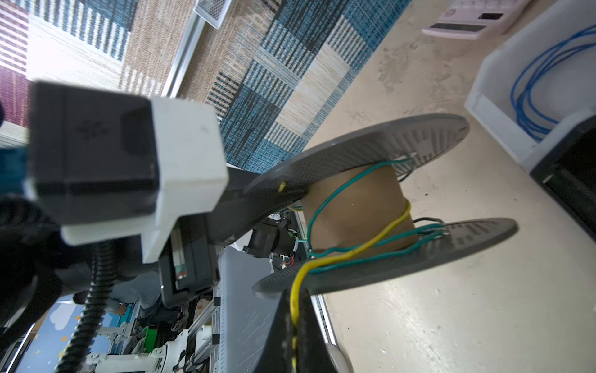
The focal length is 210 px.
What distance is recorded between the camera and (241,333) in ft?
2.07

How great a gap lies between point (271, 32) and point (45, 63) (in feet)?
1.71

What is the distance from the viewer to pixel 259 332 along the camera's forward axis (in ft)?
1.86

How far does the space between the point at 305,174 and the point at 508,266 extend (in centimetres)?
27.6

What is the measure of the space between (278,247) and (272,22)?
525 mm

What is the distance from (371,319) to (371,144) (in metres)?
0.33

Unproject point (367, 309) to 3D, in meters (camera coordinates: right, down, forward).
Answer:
(0.124, 0.199, 0.357)

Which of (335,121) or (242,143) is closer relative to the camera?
(335,121)

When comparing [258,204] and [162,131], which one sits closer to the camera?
[162,131]

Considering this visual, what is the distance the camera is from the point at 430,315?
11.22 inches

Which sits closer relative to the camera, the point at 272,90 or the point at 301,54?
the point at 301,54

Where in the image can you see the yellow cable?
(383, 233)

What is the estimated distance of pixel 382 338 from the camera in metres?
0.32

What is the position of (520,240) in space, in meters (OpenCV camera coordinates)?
(0.258, 0.061, 0.240)

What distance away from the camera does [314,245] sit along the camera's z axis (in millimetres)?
174

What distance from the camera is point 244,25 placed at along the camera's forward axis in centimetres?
52.1

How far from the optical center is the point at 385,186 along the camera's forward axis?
0.505 ft

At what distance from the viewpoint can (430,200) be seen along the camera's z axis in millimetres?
331
